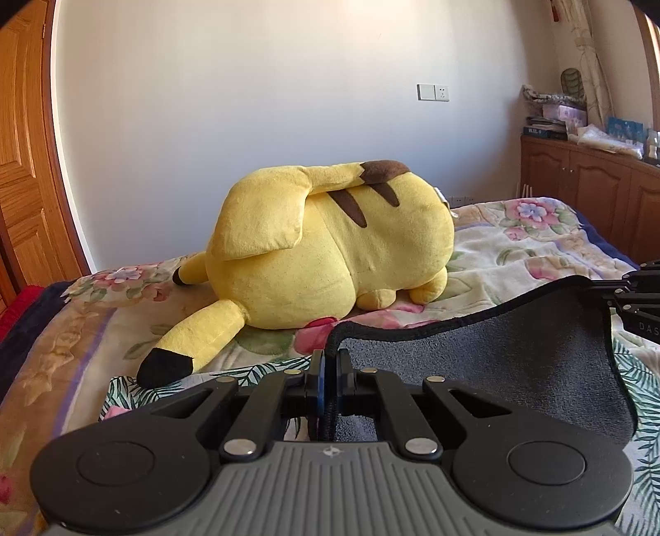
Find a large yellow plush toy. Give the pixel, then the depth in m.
column 330, row 256, 0.42 m

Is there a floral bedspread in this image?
yes

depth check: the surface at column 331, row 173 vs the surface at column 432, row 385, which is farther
the surface at column 331, row 173

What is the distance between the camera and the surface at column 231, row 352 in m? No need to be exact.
approximately 0.39 m

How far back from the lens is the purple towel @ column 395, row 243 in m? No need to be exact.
I can't spot any purple towel.

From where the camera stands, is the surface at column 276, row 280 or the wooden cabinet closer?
the surface at column 276, row 280

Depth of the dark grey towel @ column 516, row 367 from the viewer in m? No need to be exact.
approximately 0.19 m

